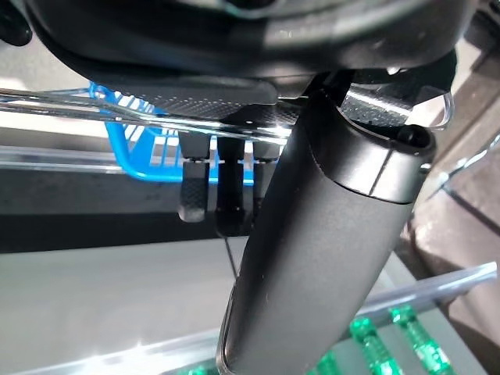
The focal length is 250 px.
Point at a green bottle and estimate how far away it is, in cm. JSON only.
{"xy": [434, 361], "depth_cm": 60.3}
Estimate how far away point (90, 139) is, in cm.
66.9
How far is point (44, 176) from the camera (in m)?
0.570
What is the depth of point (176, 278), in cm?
78.9
